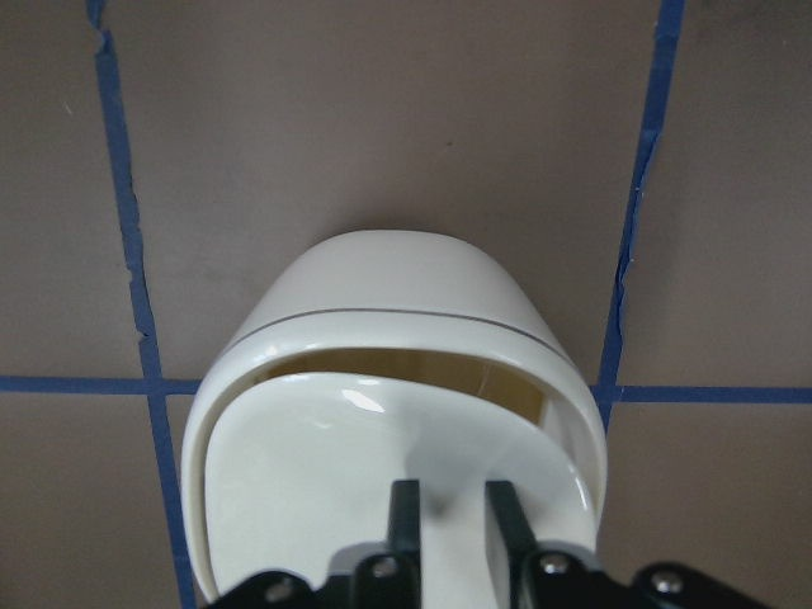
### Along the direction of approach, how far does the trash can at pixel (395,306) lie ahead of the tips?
1.4 cm

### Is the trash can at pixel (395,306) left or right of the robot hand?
left

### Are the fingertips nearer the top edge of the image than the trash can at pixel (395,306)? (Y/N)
N

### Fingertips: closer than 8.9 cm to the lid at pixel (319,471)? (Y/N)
Y

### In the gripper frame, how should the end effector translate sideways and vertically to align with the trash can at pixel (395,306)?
left: 1.6 cm / up: 5.7 cm

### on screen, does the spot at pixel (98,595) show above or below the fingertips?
below

